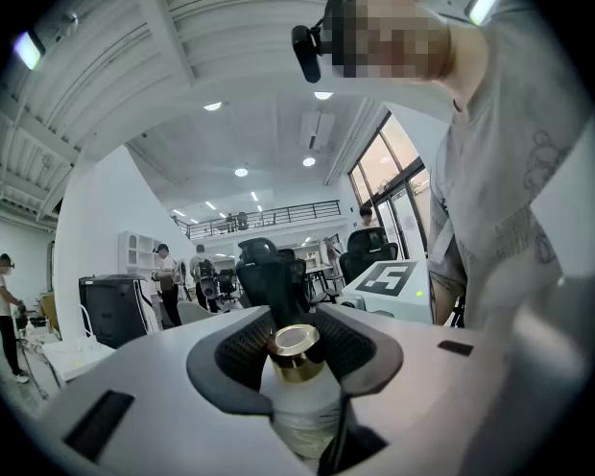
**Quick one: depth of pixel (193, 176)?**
approx. 4.57 metres

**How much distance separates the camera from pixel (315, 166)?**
approx. 5.34 metres

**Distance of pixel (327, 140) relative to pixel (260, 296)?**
approx. 4.84 metres

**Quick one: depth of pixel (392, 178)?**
approx. 3.44 metres

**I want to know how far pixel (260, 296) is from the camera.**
approx. 1.02 metres

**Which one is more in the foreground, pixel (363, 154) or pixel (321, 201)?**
pixel (363, 154)

